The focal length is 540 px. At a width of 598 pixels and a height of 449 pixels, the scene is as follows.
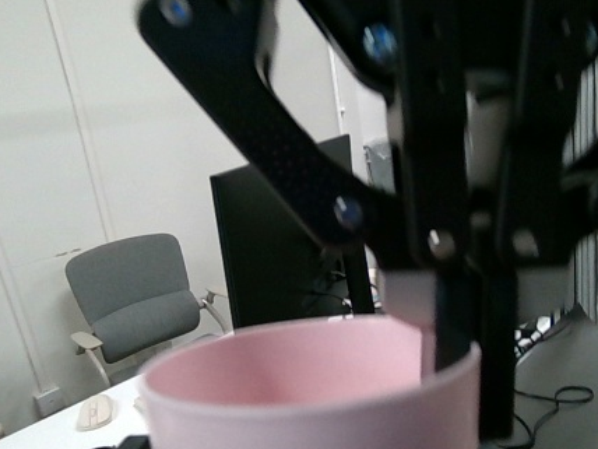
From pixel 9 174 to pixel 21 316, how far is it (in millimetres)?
542

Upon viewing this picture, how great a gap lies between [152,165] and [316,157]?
2423 mm

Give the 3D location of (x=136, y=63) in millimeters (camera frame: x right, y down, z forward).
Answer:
(-676, -669, 2378)

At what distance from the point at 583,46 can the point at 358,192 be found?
0.055 meters

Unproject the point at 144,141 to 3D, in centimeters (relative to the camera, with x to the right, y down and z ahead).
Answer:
(-65.7, -34.9, 241.3)

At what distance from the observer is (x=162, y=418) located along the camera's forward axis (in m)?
0.105

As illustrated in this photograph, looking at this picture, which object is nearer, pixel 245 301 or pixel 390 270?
pixel 390 270

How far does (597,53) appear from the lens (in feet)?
0.368

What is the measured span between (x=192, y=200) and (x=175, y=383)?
97.26 inches

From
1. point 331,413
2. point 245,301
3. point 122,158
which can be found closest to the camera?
point 331,413

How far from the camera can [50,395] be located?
2.213 meters

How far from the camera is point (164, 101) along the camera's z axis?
2.460 m

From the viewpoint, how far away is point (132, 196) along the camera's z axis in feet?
7.846

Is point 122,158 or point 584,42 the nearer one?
point 584,42

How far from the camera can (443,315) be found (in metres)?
0.126

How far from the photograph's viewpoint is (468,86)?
116mm

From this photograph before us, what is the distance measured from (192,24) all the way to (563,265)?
97mm

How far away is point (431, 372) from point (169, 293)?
2209mm

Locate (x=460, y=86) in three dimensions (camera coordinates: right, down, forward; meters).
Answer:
(0.033, -0.028, 0.110)

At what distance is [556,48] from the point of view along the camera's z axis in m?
0.108

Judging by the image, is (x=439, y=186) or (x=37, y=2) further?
(x=37, y=2)

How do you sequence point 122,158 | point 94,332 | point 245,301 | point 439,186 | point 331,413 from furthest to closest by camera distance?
1. point 122,158
2. point 94,332
3. point 245,301
4. point 439,186
5. point 331,413

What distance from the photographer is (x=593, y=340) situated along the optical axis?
1027 millimetres
